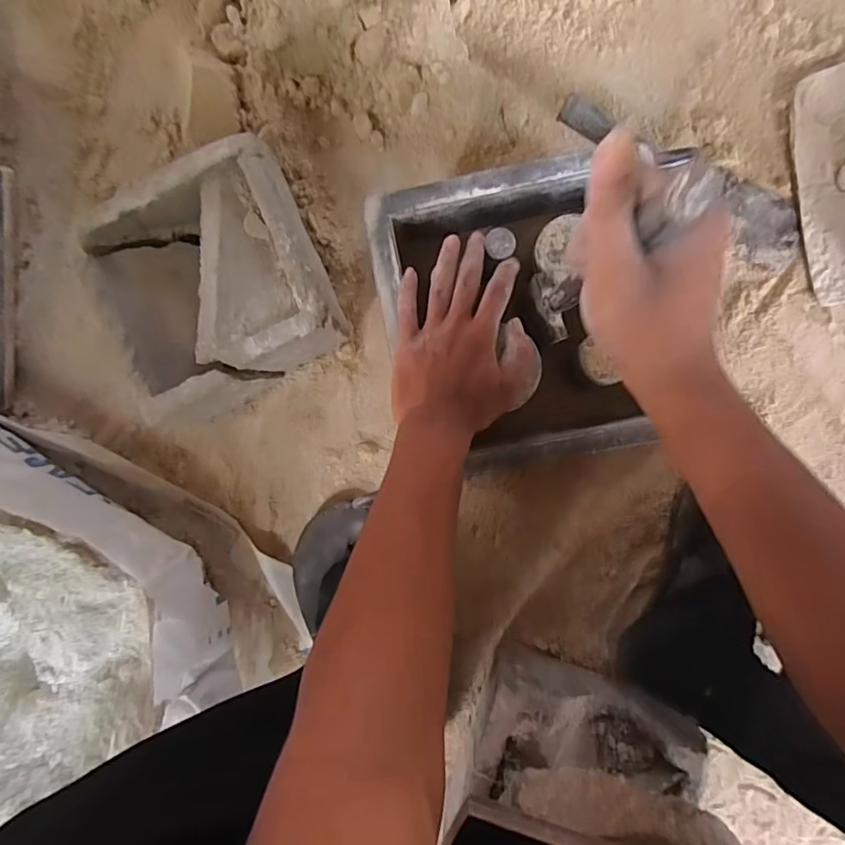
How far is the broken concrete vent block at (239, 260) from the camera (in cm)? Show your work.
Edges: (154, 172), (253, 398)
Physical span ≈ 24.5 cm
Apparent span = √((253 - 154)² + (398 - 172)²) = 247 px
Focal length ≈ 530 px
Depth = focal length × physical span / apparent span = 530 × 24.5 / 247 = 52.6 cm
